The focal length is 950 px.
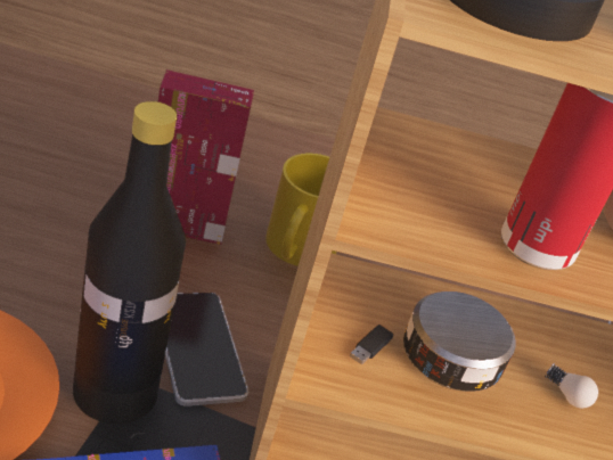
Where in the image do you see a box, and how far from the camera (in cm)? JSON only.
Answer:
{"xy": [204, 149], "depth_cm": 98.6}

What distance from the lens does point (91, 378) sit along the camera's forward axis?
0.810 metres

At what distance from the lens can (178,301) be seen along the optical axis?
965 millimetres

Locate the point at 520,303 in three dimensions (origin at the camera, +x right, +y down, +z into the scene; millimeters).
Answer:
(190, 65, 838)

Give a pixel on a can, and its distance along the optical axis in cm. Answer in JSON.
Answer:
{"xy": [572, 175], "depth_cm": 57.5}

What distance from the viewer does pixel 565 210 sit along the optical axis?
1.931 feet

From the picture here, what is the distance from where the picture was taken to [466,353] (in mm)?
718

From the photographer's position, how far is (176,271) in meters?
0.756

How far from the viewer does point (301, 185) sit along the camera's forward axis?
3.576 ft

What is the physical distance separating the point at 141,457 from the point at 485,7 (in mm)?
468

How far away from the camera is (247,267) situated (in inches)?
41.06

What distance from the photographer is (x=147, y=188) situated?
707mm

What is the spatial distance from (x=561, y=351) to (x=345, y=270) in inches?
7.70

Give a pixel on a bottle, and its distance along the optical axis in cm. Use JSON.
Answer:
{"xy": [131, 280], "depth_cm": 73.4}

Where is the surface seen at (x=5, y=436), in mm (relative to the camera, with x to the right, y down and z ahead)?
(-250, 172, 791)
